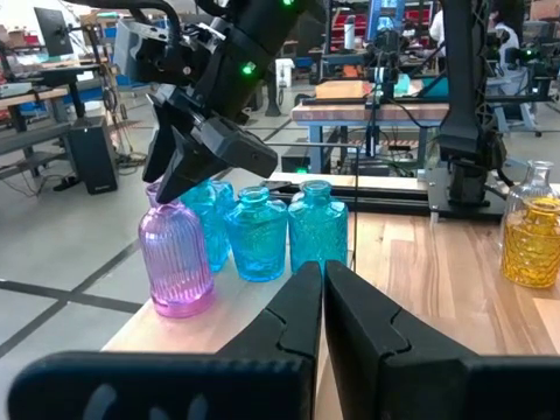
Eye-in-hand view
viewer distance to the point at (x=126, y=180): 3.68 m.
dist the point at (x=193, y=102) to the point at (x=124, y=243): 2.42 m.
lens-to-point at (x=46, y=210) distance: 3.12 m.
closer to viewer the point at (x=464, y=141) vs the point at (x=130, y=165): The point at (x=464, y=141).
